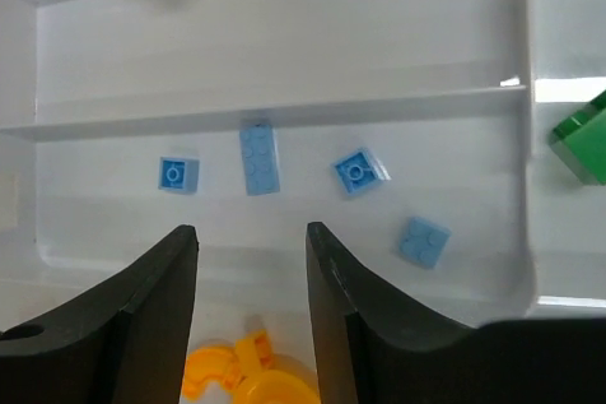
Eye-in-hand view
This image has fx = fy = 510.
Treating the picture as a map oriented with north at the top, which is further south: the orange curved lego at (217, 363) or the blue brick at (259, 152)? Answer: the orange curved lego
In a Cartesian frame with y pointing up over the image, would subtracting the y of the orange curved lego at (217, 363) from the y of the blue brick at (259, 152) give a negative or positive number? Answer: positive
